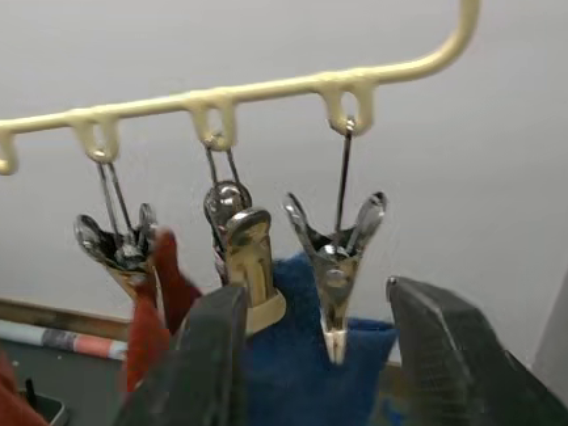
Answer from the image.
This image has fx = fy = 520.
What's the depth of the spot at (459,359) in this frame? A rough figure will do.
7 centimeters

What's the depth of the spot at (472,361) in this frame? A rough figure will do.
7 centimeters

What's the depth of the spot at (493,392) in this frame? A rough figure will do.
7 centimeters

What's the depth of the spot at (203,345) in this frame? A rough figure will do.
7 centimeters

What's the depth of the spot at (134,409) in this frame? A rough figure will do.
7 centimeters

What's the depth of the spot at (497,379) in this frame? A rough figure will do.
7 centimeters

